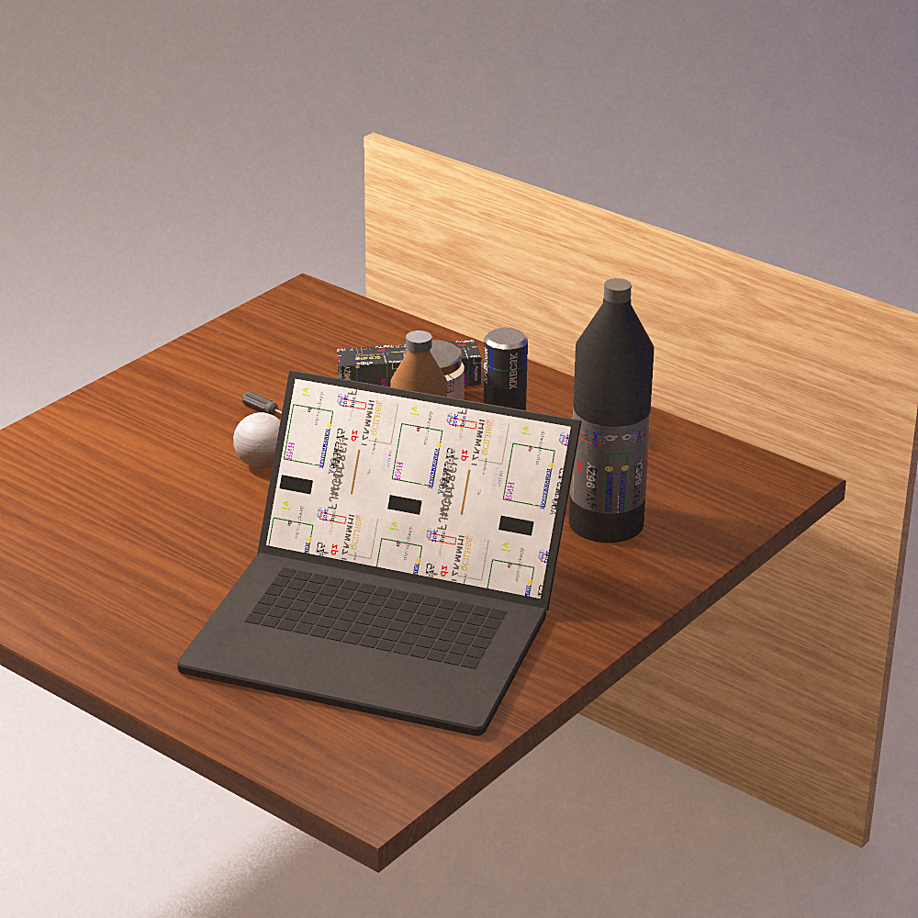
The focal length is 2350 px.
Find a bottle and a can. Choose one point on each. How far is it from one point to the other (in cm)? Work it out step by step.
Bottle: at (611, 420), depth: about 263.1 cm
Can: at (506, 368), depth: about 285.4 cm
Offset in the image plane: about 13.2 cm
Depth offset = 285.4 - 263.1 = 22.3 cm
Total distance = sqrt(offset in the image plane^2 + depth offset^2) = sqrt(13.2^2 + 22.3^2) = 25.9 cm
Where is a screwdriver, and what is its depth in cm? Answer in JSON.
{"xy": [260, 403], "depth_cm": 295.5}
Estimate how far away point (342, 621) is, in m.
2.555
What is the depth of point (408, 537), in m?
2.622
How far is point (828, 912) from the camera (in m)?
3.166
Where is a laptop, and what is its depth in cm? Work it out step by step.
Pixel: (397, 554)
Opposite edges: (262, 521), (552, 583)
Size in the image = sqrt((552 - 262)^2 + (583 - 521)^2) = 297 px
Actual size: about 34.2 cm
Depth = focal length * actual size / size in the image = 2350 * 34.2 / 297 = 270.6 cm
